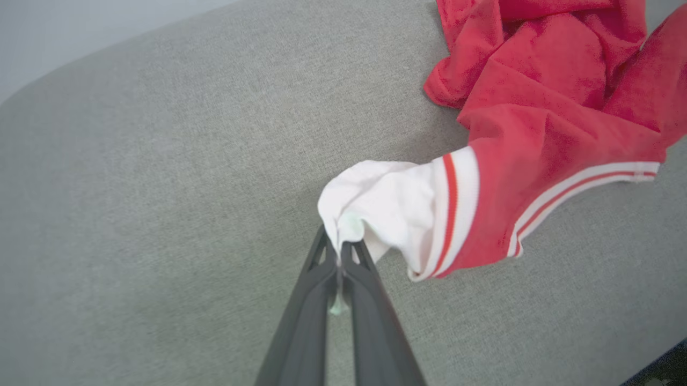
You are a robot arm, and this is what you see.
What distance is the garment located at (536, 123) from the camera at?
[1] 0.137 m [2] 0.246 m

1

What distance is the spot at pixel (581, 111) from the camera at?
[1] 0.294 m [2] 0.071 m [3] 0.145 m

3

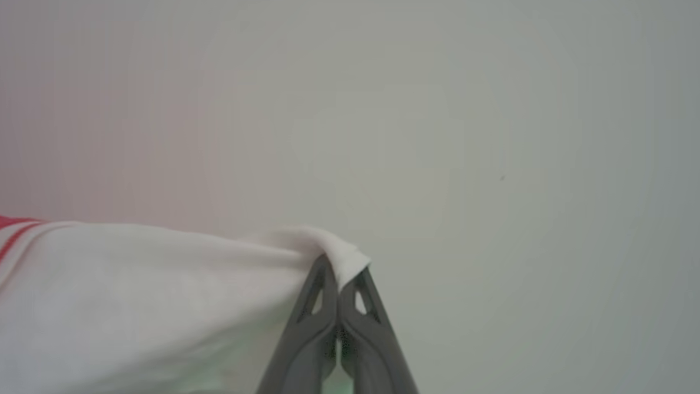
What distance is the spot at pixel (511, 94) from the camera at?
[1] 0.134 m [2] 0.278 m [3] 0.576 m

2

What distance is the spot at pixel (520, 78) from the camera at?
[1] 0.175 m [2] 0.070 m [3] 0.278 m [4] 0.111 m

3

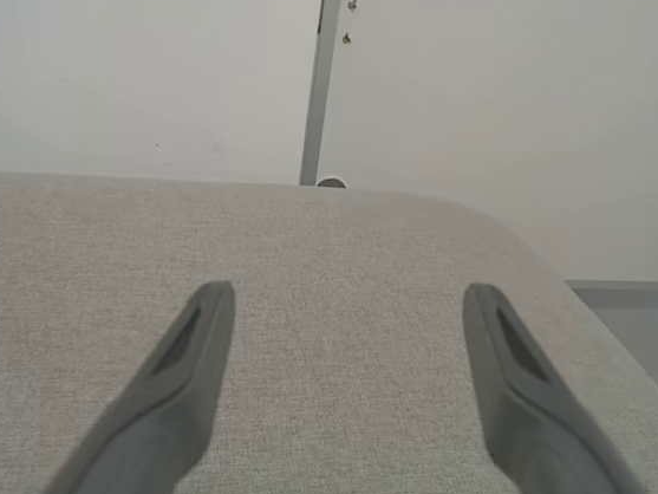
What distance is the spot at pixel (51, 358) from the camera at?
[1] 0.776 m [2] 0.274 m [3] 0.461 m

2

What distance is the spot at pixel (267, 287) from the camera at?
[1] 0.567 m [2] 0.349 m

2

